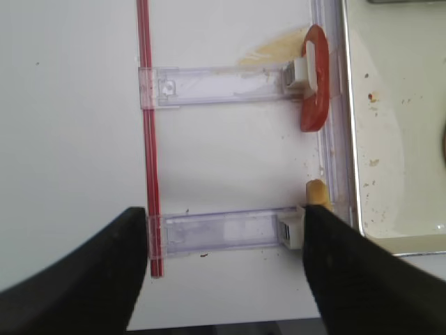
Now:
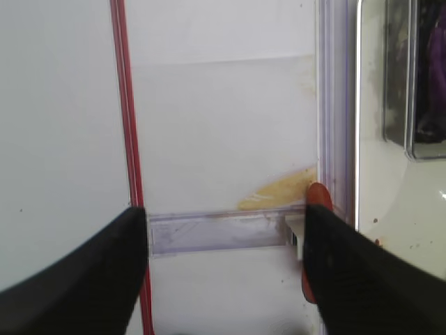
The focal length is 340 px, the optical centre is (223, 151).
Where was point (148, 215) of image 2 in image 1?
[155, 68]
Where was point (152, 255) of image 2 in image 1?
[158, 107]
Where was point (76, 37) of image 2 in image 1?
out of view
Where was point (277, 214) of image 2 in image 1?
[276, 70]
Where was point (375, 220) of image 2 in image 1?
[367, 75]
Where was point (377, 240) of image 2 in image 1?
[370, 94]
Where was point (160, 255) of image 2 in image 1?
[166, 107]
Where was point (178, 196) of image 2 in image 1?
[183, 52]
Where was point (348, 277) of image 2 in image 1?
on the gripper
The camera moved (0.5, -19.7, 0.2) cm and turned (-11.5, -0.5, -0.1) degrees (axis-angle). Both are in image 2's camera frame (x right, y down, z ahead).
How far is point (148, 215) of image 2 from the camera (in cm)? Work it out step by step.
In image 1: (155, 68)
Lens distortion: small
With the camera's turn undone = (155, 68) rotated by (11.5, 0.5, 0.1) degrees = (153, -9)
Shift in y = -9 − 215 = -224 px
Pixels from centre = -9 − 151 = -160 px
Depth = (focal length × move down − pixels from centre × move ahead) / shift = (340 × (-19.7) − (-160) × 0.2) / (-224) = (-6698 − (-32)) / (-224) = -6666 / (-224) = 29.8 cm
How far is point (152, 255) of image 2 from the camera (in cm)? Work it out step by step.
In image 1: (158, 107)
Lens distortion: small
With the camera's turn undone = (158, 107) rotated by (11.5, 0.5, 0.1) degrees = (158, 35)
Shift in y = 35 − 255 = -220 px
Pixels from centre = 35 − 151 = -116 px
Depth = (focal length × move down − pixels from centre × move ahead) / shift = (340 × (-19.7) − (-116) × 0.2) / (-220) = (-6698 − (-23.2)) / (-220) = -6674.8 / (-220) = 30.3 cm
